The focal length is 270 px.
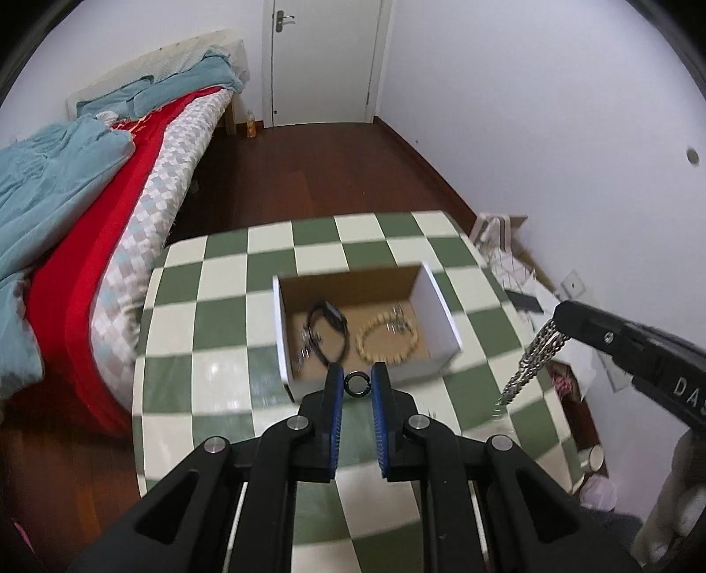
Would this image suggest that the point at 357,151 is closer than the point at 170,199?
No

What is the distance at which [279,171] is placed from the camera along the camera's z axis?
54.33 inches

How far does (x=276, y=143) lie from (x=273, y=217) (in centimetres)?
90.7

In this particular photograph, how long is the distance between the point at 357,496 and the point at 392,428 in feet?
0.730

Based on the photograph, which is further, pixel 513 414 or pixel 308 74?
pixel 308 74

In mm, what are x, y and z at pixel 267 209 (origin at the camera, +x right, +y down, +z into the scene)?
(-407, -419, 1166)

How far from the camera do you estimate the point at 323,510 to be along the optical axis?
21.1cm

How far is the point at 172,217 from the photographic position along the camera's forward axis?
503 mm

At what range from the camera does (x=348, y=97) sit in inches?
69.92

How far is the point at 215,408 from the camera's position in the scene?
25.9 centimetres

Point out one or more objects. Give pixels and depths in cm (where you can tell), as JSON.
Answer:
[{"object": "white cardboard box", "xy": [444, 309], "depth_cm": 28.5}, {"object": "door", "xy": [322, 62]}, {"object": "chain", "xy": [532, 359]}, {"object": "beige bead bracelet", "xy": [387, 340]}, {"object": "green-and-cream checkered table", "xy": [212, 318], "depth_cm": 32.5}, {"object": "black bracelet", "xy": [329, 324]}]

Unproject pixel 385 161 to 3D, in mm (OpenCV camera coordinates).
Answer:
(195, -888, 1580)

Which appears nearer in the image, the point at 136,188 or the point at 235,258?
the point at 235,258

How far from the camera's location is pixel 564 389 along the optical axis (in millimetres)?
576

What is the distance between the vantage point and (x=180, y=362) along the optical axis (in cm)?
28.3

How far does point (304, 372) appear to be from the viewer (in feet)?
0.981

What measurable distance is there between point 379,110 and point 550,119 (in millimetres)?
1703

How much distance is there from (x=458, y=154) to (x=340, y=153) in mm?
774
